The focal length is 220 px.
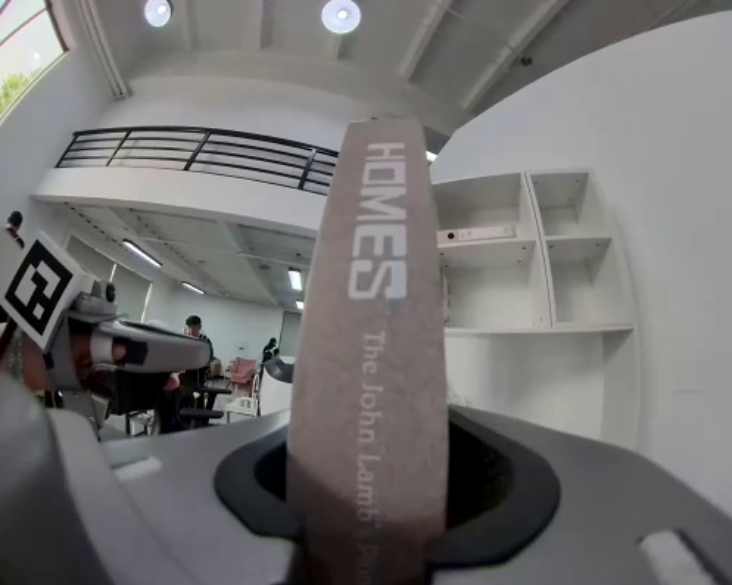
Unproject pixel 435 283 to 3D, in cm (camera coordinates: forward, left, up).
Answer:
(8.8, -2.8, 0.4)

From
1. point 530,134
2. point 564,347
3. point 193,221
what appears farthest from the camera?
point 193,221

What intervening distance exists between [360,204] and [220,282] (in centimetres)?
639.9

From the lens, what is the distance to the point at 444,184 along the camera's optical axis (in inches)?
34.78

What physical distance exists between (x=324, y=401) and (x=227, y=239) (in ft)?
11.66

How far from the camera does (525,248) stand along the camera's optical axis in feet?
2.27

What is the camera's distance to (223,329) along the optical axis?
19.670 feet

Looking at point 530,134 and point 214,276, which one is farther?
point 214,276

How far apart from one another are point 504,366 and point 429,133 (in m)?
3.98

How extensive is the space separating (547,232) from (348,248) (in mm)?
1134

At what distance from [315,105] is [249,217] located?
7.418 feet

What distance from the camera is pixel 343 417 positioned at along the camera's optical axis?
63 mm

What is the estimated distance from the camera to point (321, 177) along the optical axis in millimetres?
2727

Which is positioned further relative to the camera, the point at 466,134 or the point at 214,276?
the point at 214,276

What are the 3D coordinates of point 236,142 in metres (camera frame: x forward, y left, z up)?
(2.518, 1.800, 2.033)

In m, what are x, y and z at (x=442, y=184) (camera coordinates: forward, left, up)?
(0.884, -0.328, 0.475)

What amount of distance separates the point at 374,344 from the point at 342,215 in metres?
0.06

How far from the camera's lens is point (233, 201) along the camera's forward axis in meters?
2.18

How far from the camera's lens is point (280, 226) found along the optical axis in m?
2.34

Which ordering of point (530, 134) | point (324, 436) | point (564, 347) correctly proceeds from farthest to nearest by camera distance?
point (530, 134)
point (564, 347)
point (324, 436)

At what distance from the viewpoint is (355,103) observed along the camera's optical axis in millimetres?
3038

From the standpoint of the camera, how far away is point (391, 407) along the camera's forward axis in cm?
6.4

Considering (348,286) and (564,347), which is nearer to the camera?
(348,286)
